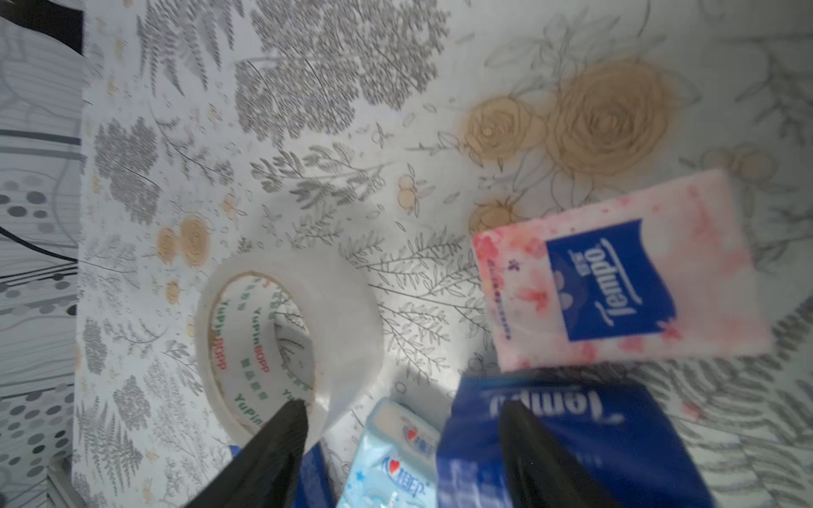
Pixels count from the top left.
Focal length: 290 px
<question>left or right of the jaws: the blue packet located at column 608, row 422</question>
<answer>right</answer>
